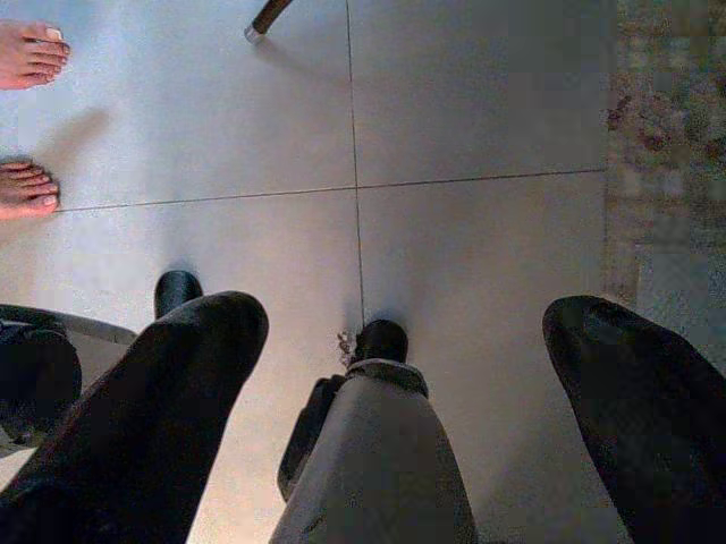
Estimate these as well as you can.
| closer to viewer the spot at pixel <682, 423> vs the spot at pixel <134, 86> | the spot at pixel <682, 423> |
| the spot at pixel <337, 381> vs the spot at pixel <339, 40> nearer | the spot at pixel <337, 381> |
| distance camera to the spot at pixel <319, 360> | 25.0 in |
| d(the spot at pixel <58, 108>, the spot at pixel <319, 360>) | 20.8 in |
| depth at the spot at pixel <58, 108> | 26.5 in |
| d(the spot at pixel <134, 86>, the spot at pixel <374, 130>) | 13.8 in |
